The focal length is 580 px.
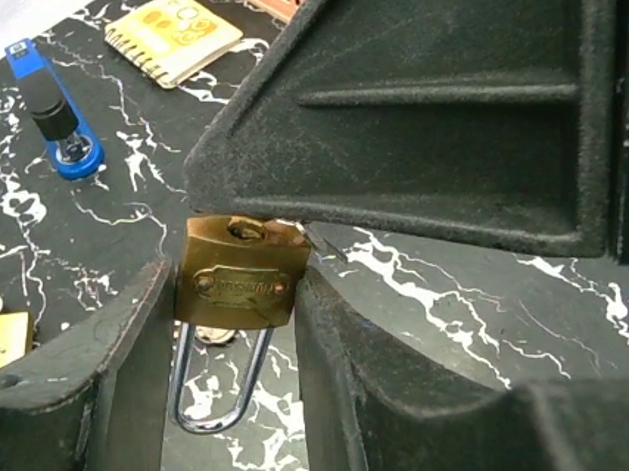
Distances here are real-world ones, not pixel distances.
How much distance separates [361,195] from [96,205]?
12.75 inches

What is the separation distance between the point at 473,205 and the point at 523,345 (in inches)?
9.41

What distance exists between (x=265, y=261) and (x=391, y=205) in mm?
36

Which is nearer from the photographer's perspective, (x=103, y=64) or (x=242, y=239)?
(x=242, y=239)

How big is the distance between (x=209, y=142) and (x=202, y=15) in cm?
40.9

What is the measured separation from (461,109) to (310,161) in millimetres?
30

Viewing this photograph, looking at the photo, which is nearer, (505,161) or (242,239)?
(505,161)

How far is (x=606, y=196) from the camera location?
0.275ft

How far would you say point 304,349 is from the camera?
125 millimetres

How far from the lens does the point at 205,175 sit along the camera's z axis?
123mm

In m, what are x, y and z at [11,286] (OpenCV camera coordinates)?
(-0.200, 0.034, 0.361)

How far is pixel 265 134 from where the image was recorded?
4.50 inches

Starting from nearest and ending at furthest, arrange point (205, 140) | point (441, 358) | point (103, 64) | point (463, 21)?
point (463, 21), point (205, 140), point (441, 358), point (103, 64)

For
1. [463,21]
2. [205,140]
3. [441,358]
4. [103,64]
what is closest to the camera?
[463,21]

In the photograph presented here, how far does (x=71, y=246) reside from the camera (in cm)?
37.4

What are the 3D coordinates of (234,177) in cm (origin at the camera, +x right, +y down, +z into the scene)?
(-1.7, -1.2, 12.0)

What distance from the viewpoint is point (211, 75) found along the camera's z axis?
45.4 centimetres

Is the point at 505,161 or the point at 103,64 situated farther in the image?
the point at 103,64

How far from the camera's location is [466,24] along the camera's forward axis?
0.307ft

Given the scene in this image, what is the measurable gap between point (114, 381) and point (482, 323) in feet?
0.91

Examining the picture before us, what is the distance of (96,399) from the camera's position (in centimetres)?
7.0

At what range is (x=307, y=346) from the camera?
121mm

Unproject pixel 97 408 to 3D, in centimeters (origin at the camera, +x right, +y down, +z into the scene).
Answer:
(-2.7, 2.1, 7.0)
